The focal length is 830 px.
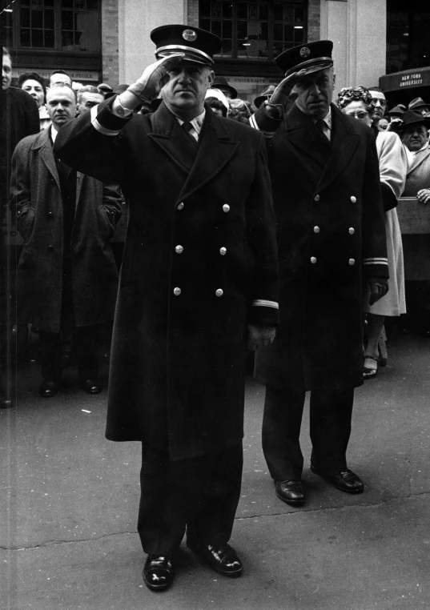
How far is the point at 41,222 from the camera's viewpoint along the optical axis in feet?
18.1

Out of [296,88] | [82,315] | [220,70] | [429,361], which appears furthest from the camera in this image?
[429,361]

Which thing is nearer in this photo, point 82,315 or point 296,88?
point 296,88

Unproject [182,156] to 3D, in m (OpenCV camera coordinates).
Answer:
(-0.12, -0.55, 3.04)

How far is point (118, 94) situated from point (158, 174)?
0.32m

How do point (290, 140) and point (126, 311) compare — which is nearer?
point (126, 311)

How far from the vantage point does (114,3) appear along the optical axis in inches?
200

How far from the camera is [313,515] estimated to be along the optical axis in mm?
3809

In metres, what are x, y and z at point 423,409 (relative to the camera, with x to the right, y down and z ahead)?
(1.38, 0.69, 5.49)

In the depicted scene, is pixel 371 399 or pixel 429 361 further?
pixel 429 361

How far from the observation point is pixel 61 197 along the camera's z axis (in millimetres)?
5504

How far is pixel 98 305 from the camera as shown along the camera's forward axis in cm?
561

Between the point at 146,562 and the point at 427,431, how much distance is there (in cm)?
243

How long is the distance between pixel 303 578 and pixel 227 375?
845 mm

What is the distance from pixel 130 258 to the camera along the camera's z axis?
10.2ft

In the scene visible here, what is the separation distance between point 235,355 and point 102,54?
10.6 ft

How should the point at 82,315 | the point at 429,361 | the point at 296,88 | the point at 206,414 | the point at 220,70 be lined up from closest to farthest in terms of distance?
1. the point at 206,414
2. the point at 296,88
3. the point at 220,70
4. the point at 82,315
5. the point at 429,361

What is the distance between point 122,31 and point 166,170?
1684 mm

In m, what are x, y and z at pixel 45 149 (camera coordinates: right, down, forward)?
(-1.14, -1.04, 5.52)

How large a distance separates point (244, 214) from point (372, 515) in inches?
62.3

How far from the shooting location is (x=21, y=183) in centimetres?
559

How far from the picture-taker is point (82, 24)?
5684 millimetres

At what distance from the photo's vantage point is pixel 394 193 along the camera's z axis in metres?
5.43
